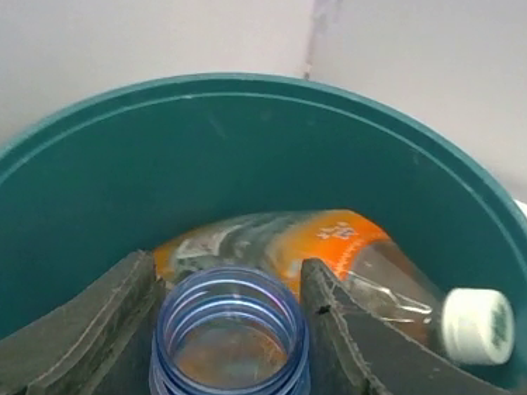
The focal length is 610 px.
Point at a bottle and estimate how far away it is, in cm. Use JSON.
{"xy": [457, 321], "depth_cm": 23.8}
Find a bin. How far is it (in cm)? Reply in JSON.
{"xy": [180, 152], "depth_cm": 32.9}
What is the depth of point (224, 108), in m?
0.319
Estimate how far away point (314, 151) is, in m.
0.324
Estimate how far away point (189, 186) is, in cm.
34.4
